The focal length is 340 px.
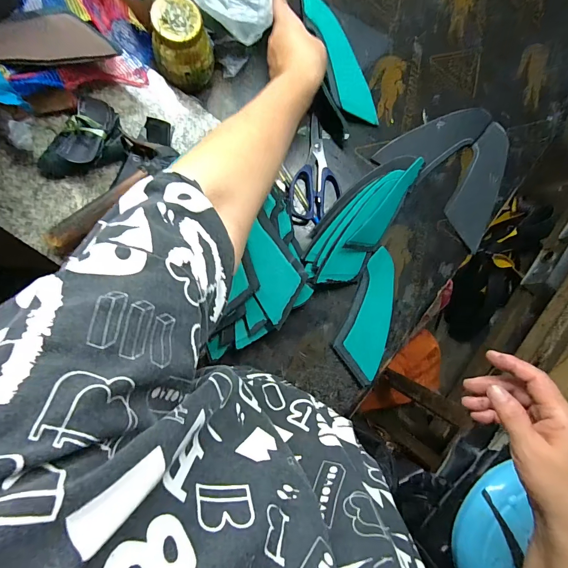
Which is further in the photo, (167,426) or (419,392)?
(419,392)

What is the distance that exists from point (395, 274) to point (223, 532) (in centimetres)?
40.6

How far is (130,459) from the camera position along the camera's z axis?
134 millimetres

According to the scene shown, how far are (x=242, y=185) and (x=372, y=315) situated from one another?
11.26 inches

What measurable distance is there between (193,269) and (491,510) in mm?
645

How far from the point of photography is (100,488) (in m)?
0.119

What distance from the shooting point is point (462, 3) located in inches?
21.31

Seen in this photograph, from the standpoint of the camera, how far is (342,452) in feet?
1.002

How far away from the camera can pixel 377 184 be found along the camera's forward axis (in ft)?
1.529

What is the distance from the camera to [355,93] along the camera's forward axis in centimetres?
49.4

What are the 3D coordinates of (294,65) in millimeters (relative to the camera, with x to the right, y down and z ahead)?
(12, -238, 375)

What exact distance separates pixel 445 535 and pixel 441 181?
0.616 m

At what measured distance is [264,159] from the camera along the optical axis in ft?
0.996

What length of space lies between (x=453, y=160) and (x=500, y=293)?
33.98 inches

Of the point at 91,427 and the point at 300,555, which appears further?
the point at 300,555

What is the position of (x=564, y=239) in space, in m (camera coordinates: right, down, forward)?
(0.927, -0.146, 1.092)

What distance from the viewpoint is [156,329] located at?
178 mm

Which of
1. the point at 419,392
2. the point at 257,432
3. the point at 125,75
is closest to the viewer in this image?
the point at 257,432

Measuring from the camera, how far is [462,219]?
510 mm

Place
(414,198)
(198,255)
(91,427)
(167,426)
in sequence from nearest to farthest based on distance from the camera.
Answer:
(91,427), (167,426), (198,255), (414,198)

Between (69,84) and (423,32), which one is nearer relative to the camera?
(69,84)

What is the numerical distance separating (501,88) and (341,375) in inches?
20.56

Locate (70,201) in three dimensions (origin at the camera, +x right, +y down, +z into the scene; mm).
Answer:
(-263, -102, 432)
